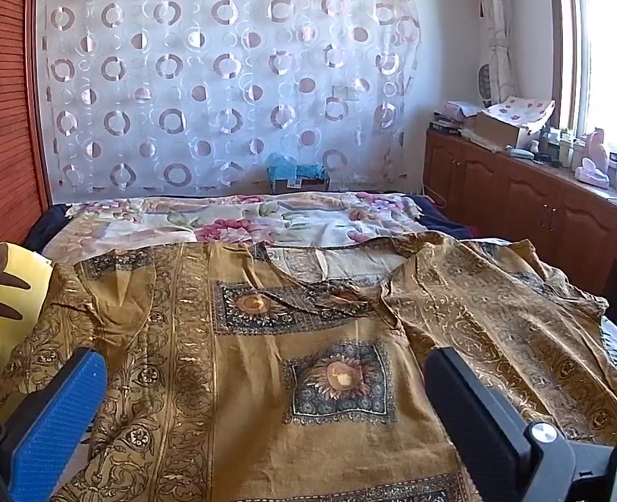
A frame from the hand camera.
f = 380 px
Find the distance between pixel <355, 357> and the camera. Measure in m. 0.32
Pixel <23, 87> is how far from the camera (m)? 0.87
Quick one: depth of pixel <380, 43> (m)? 1.97
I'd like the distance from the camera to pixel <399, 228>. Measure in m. 1.26
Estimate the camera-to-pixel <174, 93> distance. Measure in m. 1.85
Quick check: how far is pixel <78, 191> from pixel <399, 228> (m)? 1.81
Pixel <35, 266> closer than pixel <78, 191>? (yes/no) yes
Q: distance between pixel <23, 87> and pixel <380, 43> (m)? 1.86
